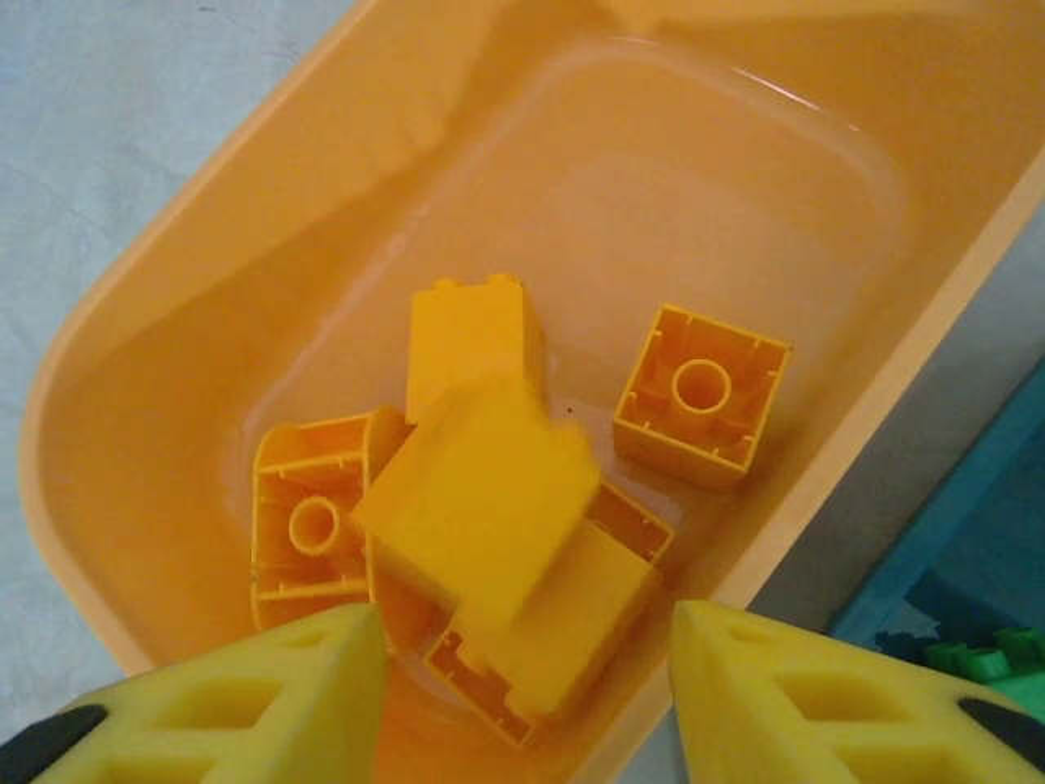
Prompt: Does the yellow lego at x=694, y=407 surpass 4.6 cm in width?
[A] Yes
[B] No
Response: B

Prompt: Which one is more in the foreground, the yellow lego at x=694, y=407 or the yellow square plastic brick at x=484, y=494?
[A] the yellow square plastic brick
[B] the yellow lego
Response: A

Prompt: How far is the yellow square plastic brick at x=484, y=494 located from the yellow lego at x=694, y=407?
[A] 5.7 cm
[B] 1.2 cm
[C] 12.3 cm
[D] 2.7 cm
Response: A

